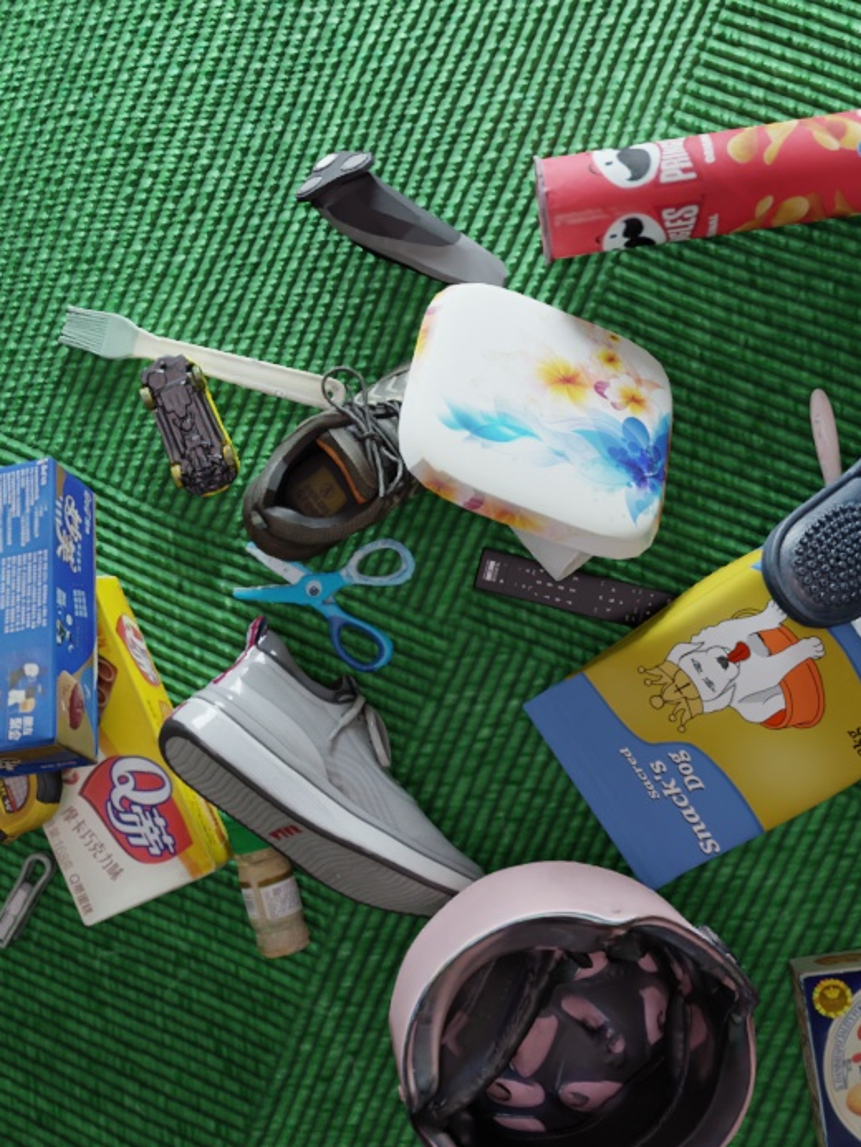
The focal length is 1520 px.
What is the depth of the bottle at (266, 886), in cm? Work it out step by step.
Edge pixels: (229, 815), (264, 957)
Actual size parallel to the image plane: about 10.5 cm
Size in pixels = sqrt((264 - 229)^2 + (957 - 815)^2) = 146 px
Distance from the camera = focal length * actual size / size in pixels = 1520 * 10.5 / 146 = 109.3 cm
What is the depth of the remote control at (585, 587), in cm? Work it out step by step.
Edge pixels: (478, 568), (657, 612)
Actual size parallel to the image plane: about 13.0 cm
Size in pixels = sqrt((657 - 478)^2 + (612 - 568)^2) = 184 px
Distance from the camera = focal length * actual size / size in pixels = 1520 * 13.0 / 184 = 107.4 cm
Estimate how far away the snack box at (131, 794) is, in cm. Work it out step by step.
Edge pixels: (96, 576), (218, 867)
Actual size parallel to the image plane: about 22.9 cm
Size in pixels = sqrt((218 - 96)^2 + (867 - 576)^2) = 316 px
Distance from the camera = focal length * actual size / size in pixels = 1520 * 22.9 / 316 = 110.2 cm
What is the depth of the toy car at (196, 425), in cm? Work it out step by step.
Edge pixels: (159, 357), (218, 493)
Actual size parallel to the image plane: about 10.7 cm
Size in pixels = sqrt((218 - 159)^2 + (493 - 357)^2) = 148 px
Distance from the camera = focal length * actual size / size in pixels = 1520 * 10.7 / 148 = 109.9 cm
